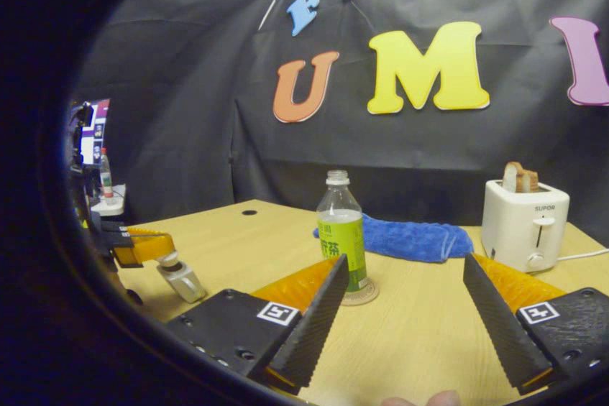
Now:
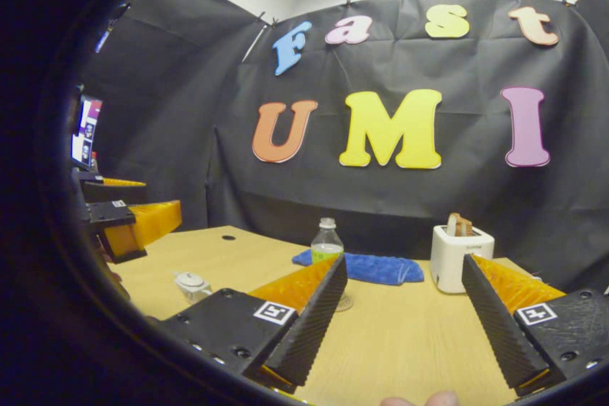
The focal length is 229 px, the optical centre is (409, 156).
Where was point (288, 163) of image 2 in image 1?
[311, 120]
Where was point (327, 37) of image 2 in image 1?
out of view
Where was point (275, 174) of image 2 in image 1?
[298, 135]
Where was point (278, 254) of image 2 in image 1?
[301, 226]
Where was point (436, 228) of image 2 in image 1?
[490, 184]
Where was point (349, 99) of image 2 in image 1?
[373, 42]
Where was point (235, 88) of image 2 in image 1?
[252, 58]
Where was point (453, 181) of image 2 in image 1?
[507, 123]
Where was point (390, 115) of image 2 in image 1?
[422, 52]
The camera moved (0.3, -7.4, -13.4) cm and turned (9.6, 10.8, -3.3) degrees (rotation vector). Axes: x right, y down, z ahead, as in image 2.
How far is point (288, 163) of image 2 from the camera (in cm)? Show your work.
In image 1: (311, 120)
Lens distortion: too large to triangulate
Depth: about 81.2 cm
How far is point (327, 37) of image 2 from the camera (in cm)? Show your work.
In image 1: out of view, so can't triangulate
Depth: about 98.8 cm
